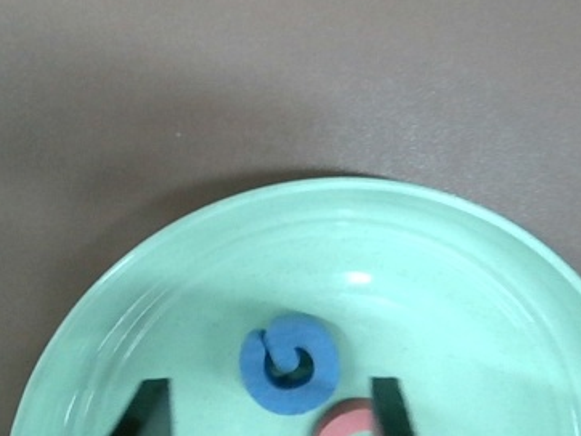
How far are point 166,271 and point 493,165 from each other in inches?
4.39

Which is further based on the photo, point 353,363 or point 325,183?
point 353,363

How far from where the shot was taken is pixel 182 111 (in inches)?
7.82

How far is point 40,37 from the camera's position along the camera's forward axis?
0.194 metres

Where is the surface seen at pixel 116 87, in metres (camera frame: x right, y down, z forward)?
(-0.055, -0.042, 0.197)

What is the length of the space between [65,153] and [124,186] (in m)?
0.021

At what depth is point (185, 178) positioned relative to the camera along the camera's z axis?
0.659 feet

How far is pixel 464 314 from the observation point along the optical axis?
0.662 ft

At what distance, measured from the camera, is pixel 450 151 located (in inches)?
8.02

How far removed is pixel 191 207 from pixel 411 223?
70mm

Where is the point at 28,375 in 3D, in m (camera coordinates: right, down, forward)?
(-0.085, 0.051, 0.206)

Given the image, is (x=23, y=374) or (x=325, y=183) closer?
(x=325, y=183)

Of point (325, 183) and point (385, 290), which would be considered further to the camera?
point (385, 290)

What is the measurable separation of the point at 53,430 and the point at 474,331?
0.440ft

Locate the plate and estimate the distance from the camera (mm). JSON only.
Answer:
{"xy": [517, 322], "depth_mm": 200}

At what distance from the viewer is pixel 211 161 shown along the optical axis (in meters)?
0.201

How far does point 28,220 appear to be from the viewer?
0.200 metres

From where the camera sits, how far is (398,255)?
0.646ft
